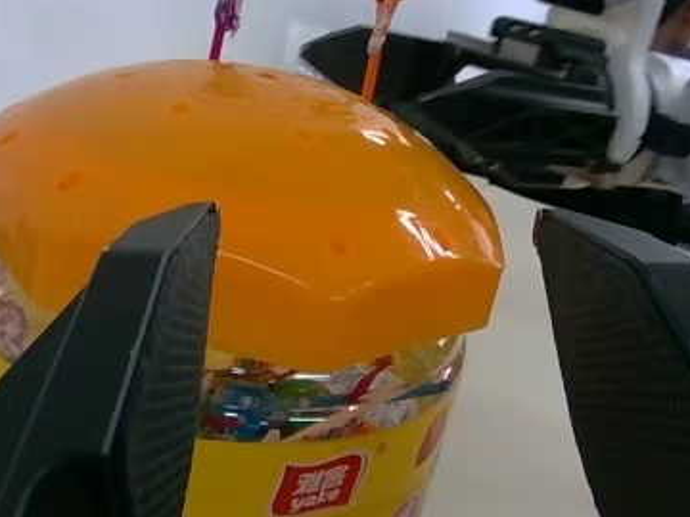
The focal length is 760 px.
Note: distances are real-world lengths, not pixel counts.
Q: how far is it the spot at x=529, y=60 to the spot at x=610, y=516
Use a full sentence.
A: The actual distance between the spot at x=529, y=60 and the spot at x=610, y=516 is close to 23.1 cm.
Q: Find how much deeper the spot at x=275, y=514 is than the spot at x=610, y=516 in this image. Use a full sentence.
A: Relative to the camera, the spot at x=275, y=514 is deeper than the spot at x=610, y=516 by 7.9 cm.
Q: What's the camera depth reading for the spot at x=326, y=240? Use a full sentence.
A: The estimated depth of the spot at x=326, y=240 from the camera is 14.6 cm.
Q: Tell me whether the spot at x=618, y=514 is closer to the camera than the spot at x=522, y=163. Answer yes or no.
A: Yes
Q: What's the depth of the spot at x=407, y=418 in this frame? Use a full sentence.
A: The camera is separated from the spot at x=407, y=418 by 16.8 cm.
